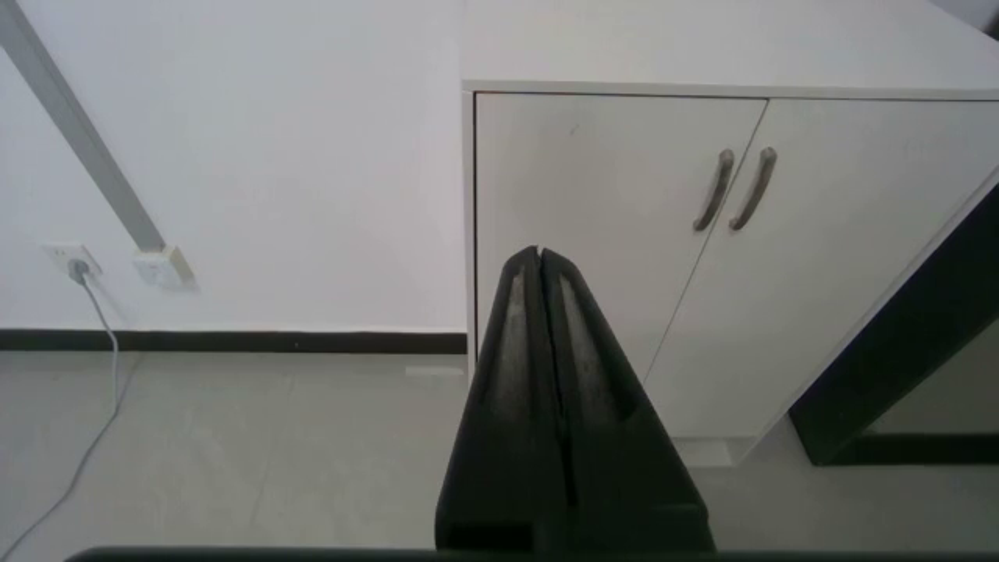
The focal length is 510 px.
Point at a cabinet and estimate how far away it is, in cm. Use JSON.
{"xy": [625, 234], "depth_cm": 51.4}
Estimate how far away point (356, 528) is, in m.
0.881
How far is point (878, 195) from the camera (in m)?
0.489
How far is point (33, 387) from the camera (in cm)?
103.2
